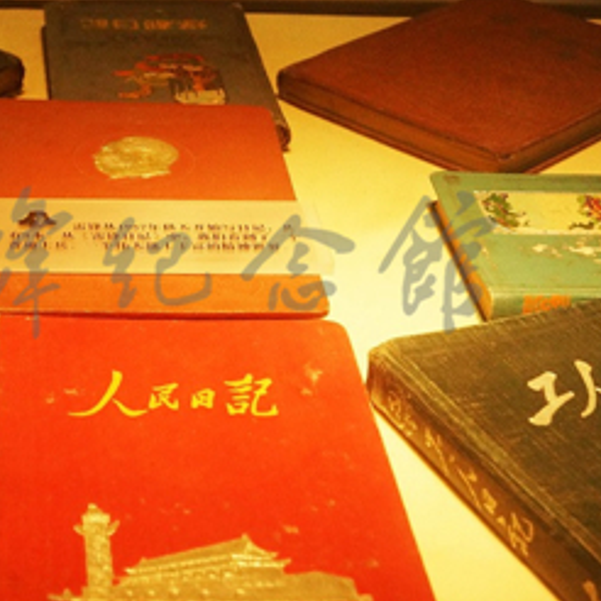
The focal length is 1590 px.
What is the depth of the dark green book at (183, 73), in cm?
84.4
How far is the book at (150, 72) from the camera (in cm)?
84.4
